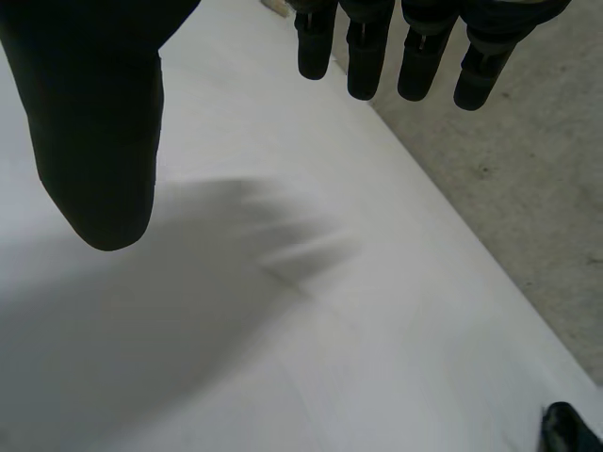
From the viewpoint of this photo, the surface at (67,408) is 11.1cm away.
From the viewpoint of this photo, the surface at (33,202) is 14.4cm away.
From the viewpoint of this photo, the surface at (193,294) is 16.6cm away.
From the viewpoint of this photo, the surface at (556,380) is 43.4cm away.
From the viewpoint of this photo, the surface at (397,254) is 33.9cm away.
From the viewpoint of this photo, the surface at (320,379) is 18.6cm away.
